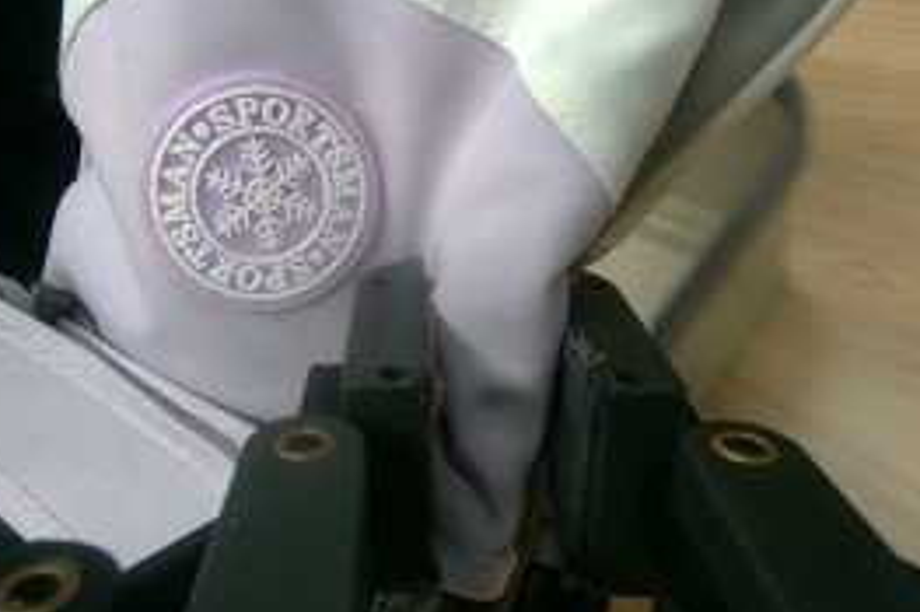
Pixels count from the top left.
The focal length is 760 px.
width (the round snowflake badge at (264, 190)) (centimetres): 3
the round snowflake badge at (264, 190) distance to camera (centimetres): 9
